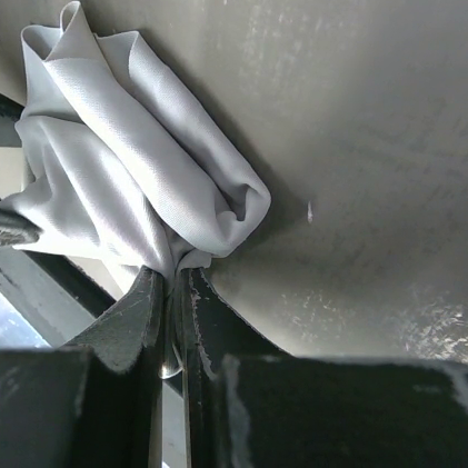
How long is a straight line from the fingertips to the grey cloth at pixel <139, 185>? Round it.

4 cm

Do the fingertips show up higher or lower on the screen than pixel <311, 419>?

higher

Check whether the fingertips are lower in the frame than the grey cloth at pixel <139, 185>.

yes

